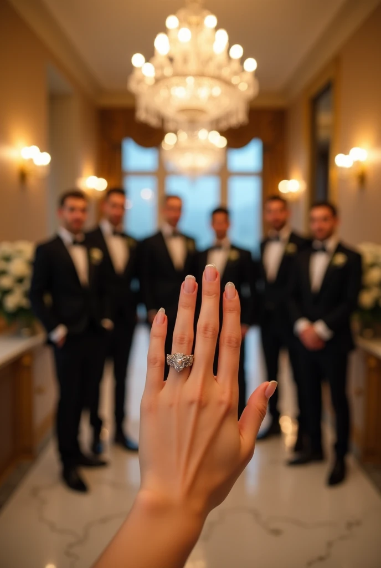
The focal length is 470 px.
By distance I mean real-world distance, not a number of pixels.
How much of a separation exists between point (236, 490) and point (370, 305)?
1457mm

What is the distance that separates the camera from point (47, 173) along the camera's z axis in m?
4.71

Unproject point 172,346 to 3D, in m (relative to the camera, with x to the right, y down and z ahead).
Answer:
(-0.03, 0.09, 0.69)

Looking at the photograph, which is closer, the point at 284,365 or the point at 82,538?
the point at 82,538

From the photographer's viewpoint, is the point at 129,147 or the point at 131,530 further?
the point at 129,147

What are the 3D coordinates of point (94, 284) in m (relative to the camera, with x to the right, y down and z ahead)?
(-0.61, 0.01, 2.98)

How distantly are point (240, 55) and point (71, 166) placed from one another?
2962 millimetres

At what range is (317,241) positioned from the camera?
320cm

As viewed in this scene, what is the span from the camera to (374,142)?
3.91m

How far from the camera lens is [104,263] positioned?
3.49 meters

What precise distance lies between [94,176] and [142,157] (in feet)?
4.53

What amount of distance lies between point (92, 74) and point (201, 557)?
6.06m

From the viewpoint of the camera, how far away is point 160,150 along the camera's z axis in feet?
27.2

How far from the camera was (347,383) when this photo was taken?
3148 millimetres

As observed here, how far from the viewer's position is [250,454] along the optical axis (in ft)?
2.46

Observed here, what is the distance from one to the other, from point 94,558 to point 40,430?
1.70 meters

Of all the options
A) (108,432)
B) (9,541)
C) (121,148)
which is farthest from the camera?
(121,148)

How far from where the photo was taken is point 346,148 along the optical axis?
15.3ft

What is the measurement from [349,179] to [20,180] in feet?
9.99

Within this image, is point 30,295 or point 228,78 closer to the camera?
point 30,295

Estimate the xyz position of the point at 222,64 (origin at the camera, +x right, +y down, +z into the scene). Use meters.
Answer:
(0.28, -1.90, 4.04)

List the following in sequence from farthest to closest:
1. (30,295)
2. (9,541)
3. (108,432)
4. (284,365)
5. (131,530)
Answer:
(284,365)
(108,432)
(30,295)
(9,541)
(131,530)

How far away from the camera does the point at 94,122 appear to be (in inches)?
292
